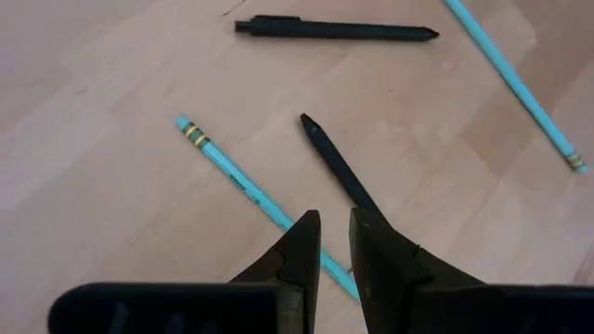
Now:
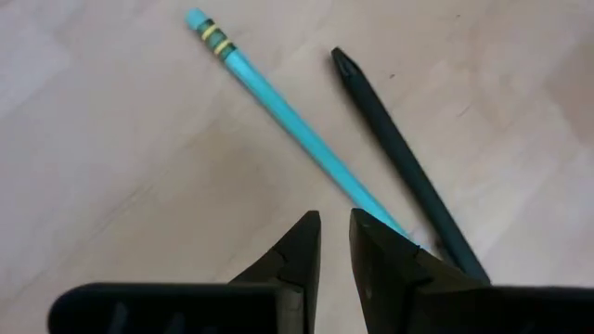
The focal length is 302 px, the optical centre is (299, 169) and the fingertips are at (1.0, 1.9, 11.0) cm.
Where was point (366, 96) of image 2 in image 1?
[325, 145]
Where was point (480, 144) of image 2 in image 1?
[418, 180]
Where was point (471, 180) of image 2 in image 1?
[416, 207]
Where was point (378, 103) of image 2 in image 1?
[334, 150]
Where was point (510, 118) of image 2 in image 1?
[439, 160]
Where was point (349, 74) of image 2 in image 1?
[313, 131]
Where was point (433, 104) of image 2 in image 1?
[378, 151]
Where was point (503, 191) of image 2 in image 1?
[442, 216]
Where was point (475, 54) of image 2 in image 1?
[407, 114]
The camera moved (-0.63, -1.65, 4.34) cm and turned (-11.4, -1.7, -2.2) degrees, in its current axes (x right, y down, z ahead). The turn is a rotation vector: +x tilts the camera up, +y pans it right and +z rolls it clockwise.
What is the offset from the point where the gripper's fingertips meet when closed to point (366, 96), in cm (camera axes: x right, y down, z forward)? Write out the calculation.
In image 1: (325, 145)
Lens distortion: small
Corrected for the turn = (325, 145) rotated by (11.4, 1.7, 2.2) degrees = (337, 84)
Parallax in x = 337 - 366 = -29 px
Pixels from centre = 337 - 299 = 38 px
Depth = (focal length × move right - pixels from centre × move ahead) / parallax = (302 × (-0.63) - 38 × 4.34) / (-29) = (-190.26 - 164.92) / (-29) = -355.18 / (-29) = 12.2 cm
Right of the camera = (x - centre x) × depth / focal length = (366 - 299) × 12.2 / 302 = 2.7 cm
Down from the camera = (y - centre y) × depth / focal length = (96 - 169) × 12.2 / 302 = -2.9 cm
From the fingertips = (right, down, depth) - fingertips = (2.7, -2.9, 12.2) - (1.0, 1.9, 11.0) = (1.7, -4.8, 1.2) cm
Between the fingers? no
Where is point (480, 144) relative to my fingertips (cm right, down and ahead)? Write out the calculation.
In image 1: (418, 180)
Lens distortion: small
Corrected for the turn = (418, 180) rotated by (11.4, 1.7, 2.2) degrees = (431, 124)
Parallax in x = 431 - 480 = -49 px
Pixels from centre = 431 - 299 = 132 px
Depth = (focal length × move right - pixels from centre × move ahead) / parallax = (302 × (-0.63) - 132 × 4.34) / (-49) = (-190.26 - 572.88) / (-49) = -763.14 / (-49) = 15.6 cm
Right of the camera = (x - centre x) × depth / focal length = (480 - 299) × 15.6 / 302 = 9.3 cm
Down from the camera = (y - centre y) × depth / focal length = (144 - 169) × 15.6 / 302 = -1.3 cm
From the fingertips = (right, down, depth) - fingertips = (9.3, -1.3, 15.6) - (1.0, 1.9, 11.0) = (8.3, -3.2, 4.6) cm
Between the fingers? no
